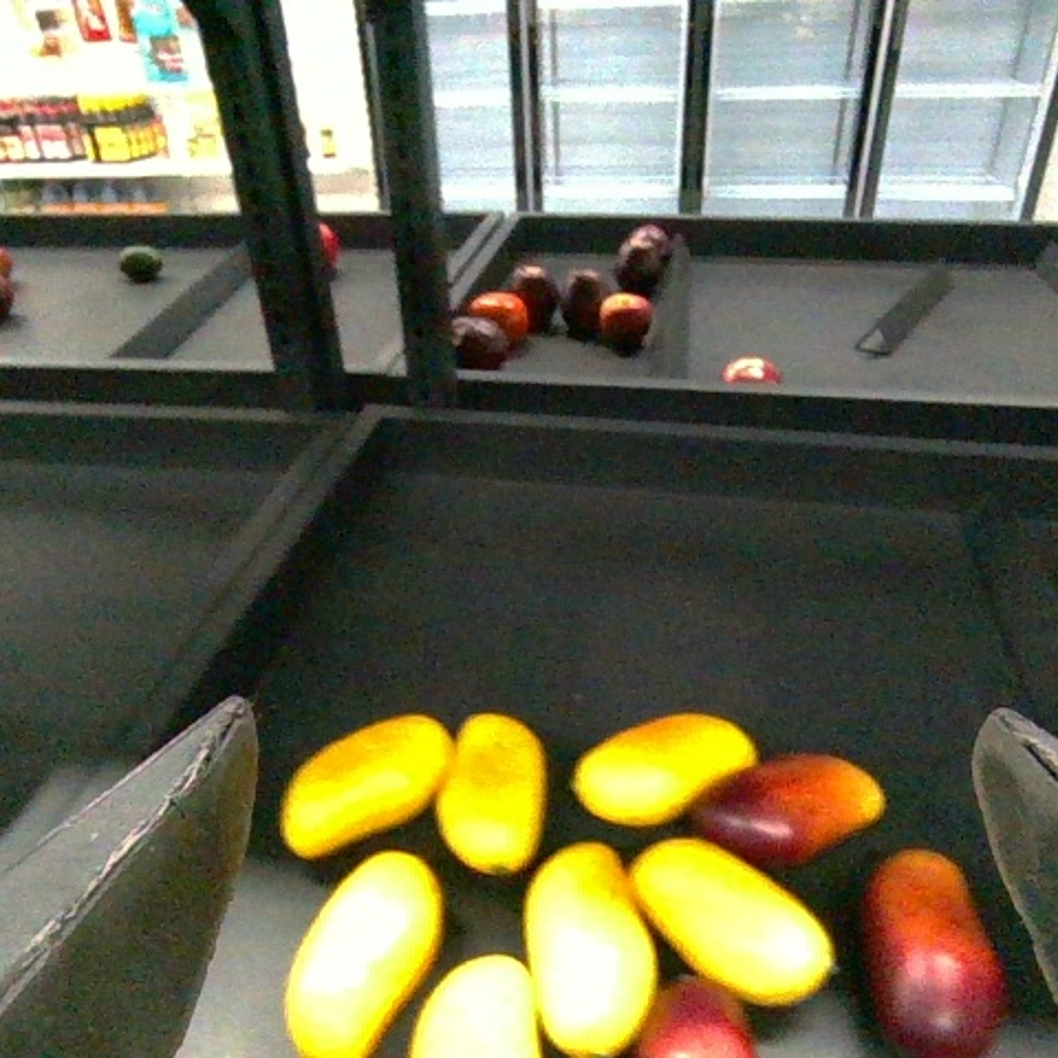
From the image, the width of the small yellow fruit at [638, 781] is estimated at 2.4 in.
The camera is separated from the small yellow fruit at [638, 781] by 21.1 in.
